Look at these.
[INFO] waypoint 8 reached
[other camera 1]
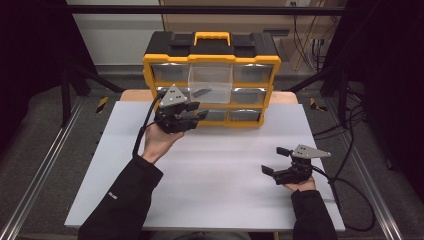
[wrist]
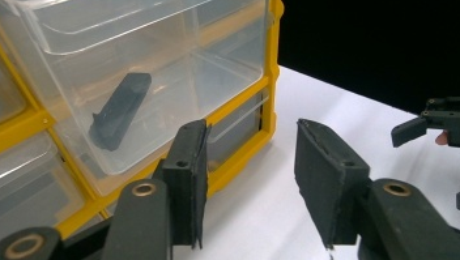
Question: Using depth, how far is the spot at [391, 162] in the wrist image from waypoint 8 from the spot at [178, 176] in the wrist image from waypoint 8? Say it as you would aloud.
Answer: forty-one centimetres

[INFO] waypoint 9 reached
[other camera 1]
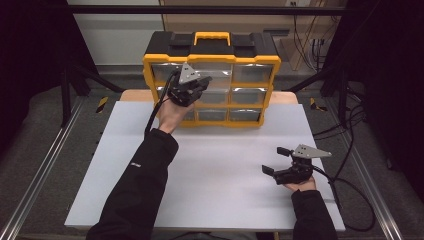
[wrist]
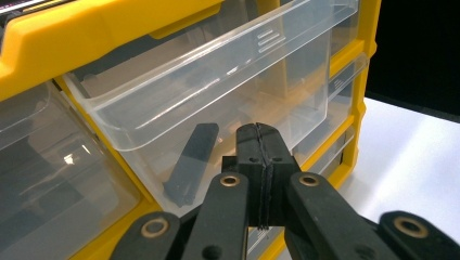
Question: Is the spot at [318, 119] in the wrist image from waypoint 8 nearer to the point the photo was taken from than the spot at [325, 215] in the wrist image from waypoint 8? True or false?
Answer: false

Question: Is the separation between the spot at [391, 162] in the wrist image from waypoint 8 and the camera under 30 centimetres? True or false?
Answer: false

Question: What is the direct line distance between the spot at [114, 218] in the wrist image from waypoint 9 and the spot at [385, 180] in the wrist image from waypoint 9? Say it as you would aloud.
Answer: thirty-six centimetres

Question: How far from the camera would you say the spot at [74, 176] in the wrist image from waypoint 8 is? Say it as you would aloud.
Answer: twenty-one centimetres

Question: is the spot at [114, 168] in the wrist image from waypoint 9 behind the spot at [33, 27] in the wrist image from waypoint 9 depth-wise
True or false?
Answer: true

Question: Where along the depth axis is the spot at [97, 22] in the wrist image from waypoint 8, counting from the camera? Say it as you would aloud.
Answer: eight centimetres

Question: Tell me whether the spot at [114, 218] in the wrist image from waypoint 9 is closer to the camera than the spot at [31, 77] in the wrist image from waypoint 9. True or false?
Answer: false

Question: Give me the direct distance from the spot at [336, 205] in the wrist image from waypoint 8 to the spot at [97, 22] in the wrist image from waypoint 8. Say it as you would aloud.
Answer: nine centimetres

